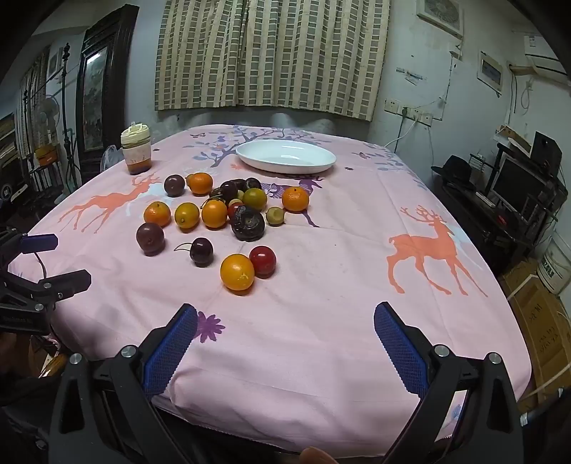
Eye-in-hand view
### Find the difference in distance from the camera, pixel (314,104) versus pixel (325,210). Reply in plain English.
Pixel (314,104) sits 723 mm further back.

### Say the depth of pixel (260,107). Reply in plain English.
I'd say 1159 mm.

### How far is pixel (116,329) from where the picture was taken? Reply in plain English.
Around 138 mm.

